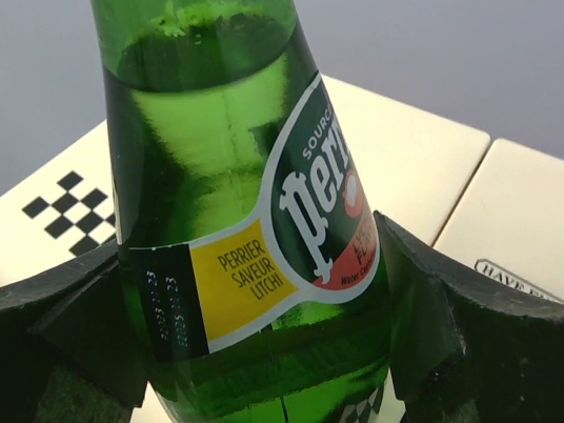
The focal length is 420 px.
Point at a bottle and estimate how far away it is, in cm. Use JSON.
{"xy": [254, 274], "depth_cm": 8.2}
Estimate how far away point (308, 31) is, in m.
0.367
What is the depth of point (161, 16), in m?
0.072
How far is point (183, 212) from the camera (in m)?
0.080
